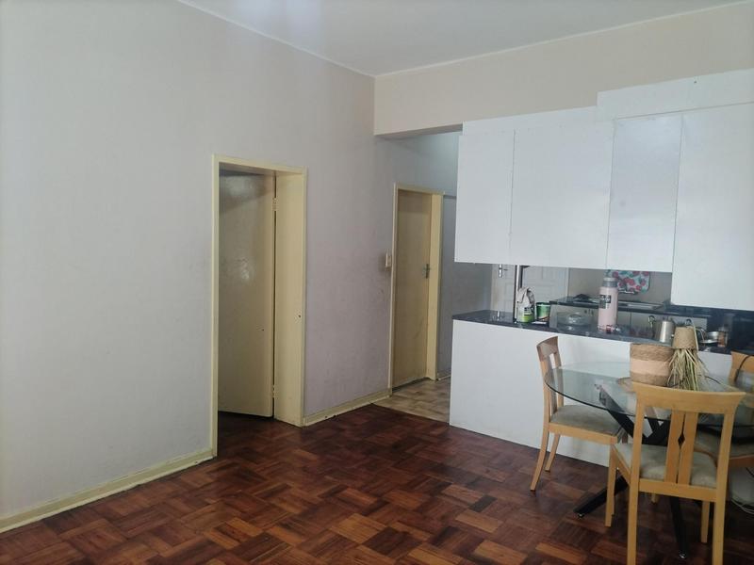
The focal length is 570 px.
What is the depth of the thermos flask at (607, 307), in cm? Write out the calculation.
Edges: (609, 276), (606, 332)
Physical size ≈ 41.3 cm
Size in pixels = √((609 - 606)² + (332 - 276)²) = 56 px
Distance = focal length × physical size / size in pixels = 570 × 41.3 / 56 = 420.4 cm
